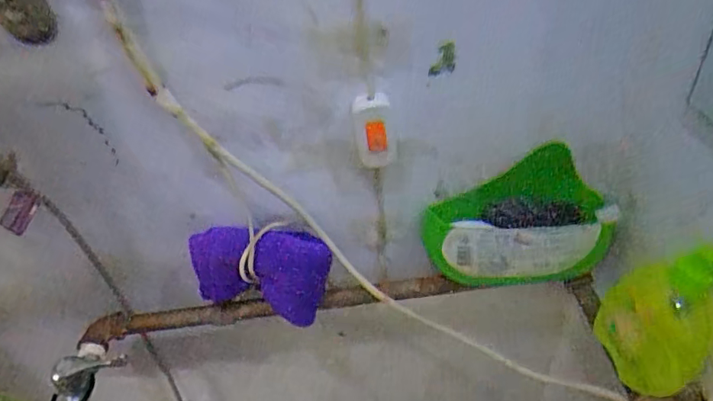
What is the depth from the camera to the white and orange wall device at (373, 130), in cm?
45.2
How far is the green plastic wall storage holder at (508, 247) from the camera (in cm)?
51.4
